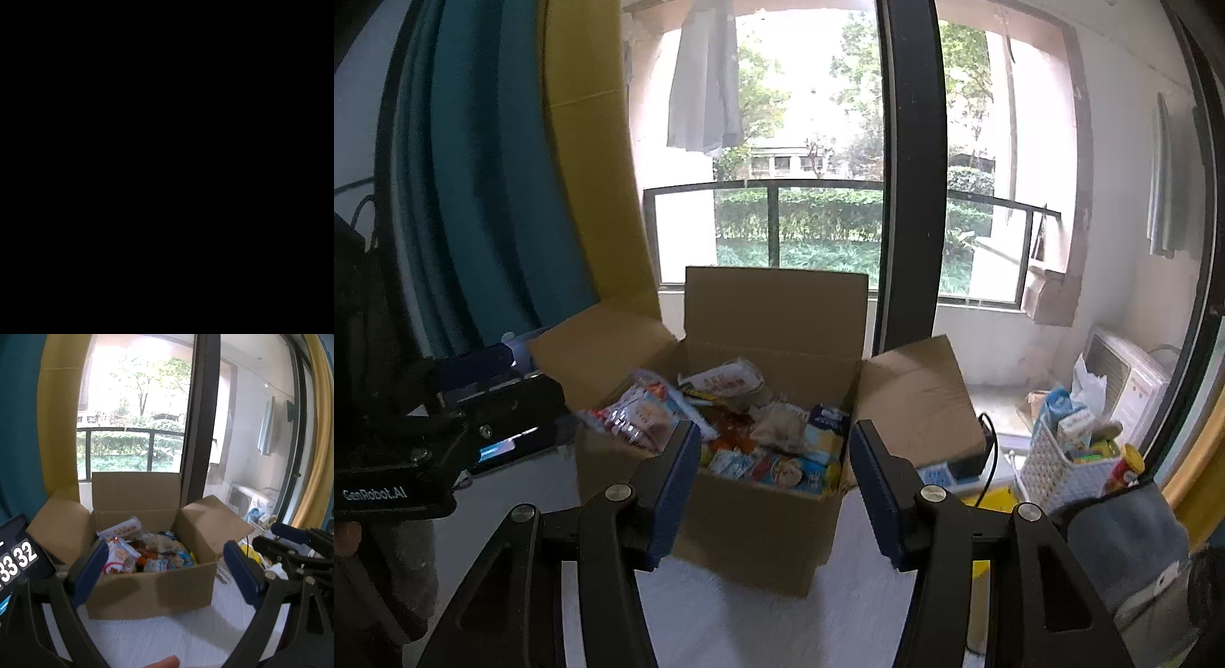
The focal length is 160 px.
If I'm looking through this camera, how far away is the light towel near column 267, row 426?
roughly 125.1 centimetres

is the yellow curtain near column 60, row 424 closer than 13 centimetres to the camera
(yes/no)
no

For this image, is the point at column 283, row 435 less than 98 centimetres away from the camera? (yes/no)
no

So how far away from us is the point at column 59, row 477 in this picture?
roughly 31.1 centimetres

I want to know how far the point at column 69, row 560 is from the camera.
roughly 21.8 centimetres

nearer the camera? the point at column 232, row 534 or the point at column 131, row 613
the point at column 131, row 613

